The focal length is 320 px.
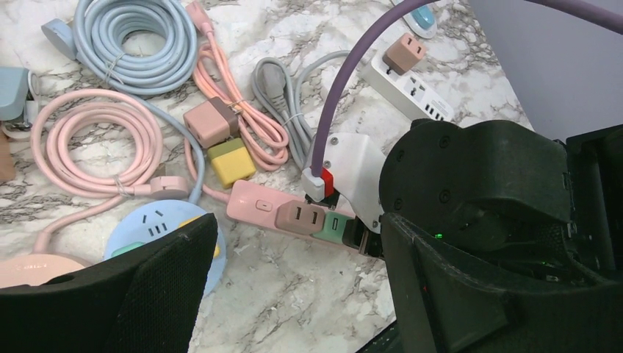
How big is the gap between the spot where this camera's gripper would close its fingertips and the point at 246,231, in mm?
233

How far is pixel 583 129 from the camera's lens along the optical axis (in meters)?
0.596

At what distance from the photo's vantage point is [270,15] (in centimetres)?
44.8

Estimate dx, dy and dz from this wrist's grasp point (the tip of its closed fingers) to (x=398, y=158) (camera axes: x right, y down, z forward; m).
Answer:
(0.053, -0.030, 0.024)

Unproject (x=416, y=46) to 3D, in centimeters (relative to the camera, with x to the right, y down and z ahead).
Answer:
(14.2, -18.5, 43.9)

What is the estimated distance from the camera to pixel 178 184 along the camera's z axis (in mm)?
318

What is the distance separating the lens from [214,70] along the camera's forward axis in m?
0.394

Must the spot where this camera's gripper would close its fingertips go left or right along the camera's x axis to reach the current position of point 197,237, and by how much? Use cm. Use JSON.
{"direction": "left", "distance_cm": 3.8}

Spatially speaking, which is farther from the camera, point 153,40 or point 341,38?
point 341,38

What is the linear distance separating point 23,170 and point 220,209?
0.610 feet

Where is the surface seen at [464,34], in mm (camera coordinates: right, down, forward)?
(292, -283, 615)

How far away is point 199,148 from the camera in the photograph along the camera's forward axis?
0.349 m

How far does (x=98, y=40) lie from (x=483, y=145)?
363 millimetres

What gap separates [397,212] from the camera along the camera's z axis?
0.163m

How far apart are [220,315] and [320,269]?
126 mm

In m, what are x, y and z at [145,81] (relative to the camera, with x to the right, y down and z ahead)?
(-0.177, -0.103, 0.331)

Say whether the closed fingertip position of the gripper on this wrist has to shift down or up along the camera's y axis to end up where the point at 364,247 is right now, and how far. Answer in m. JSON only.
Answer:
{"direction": "down", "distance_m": 0.035}

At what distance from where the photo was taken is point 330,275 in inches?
15.55

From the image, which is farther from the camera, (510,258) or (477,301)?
(510,258)

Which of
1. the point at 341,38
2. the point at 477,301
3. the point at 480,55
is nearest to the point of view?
the point at 477,301

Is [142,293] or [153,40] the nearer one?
[142,293]

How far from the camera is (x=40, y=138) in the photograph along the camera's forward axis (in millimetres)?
288

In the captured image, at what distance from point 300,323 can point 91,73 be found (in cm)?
36.0

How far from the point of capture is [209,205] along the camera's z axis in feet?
1.171

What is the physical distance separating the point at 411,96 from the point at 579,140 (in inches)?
12.70

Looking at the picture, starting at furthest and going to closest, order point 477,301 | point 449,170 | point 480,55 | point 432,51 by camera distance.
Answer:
point 480,55, point 432,51, point 449,170, point 477,301

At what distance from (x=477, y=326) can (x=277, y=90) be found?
344mm
